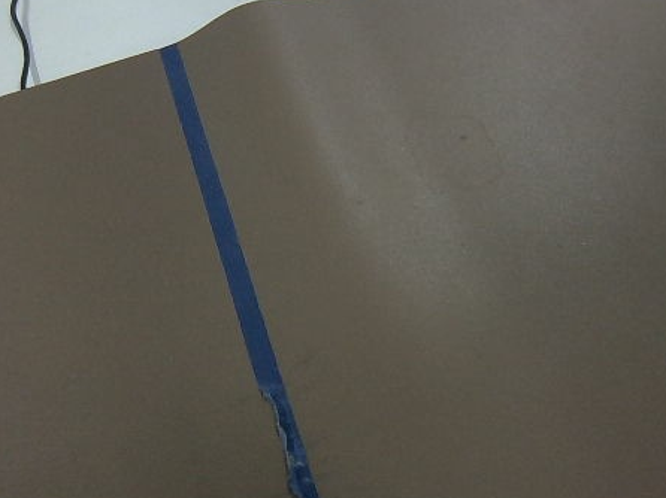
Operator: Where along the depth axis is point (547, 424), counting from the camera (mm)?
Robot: 266 mm
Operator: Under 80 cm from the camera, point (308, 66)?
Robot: yes
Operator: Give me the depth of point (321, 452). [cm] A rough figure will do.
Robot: 27 cm
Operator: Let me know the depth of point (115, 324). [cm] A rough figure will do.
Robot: 31 cm
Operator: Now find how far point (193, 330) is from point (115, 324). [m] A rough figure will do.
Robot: 0.03 m
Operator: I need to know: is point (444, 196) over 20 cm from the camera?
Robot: yes
